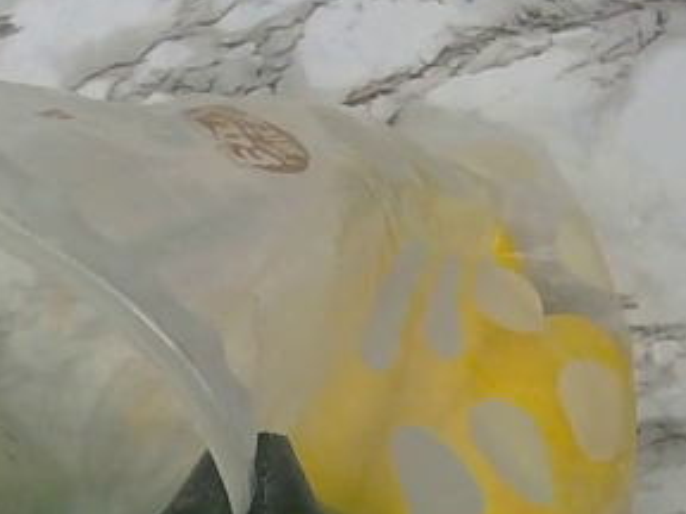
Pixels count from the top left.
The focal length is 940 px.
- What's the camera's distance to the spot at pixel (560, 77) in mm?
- 378 millimetres.
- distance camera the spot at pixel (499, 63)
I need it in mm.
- 386 millimetres.
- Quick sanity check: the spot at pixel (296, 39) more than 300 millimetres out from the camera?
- Yes.
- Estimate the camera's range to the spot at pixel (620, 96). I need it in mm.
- 370 millimetres.
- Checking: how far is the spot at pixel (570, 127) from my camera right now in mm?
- 372 millimetres.
